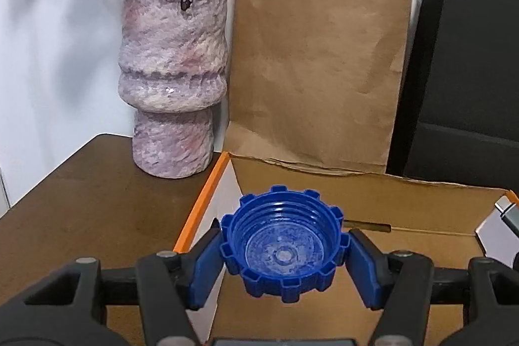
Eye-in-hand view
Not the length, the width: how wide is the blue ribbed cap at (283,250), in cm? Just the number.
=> 5.0
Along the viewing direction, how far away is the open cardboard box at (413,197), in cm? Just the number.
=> 38.8
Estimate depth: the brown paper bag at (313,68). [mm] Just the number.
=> 413
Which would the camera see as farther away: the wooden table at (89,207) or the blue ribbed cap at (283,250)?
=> wooden table
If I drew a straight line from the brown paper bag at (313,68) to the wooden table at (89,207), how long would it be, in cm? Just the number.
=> 30.0
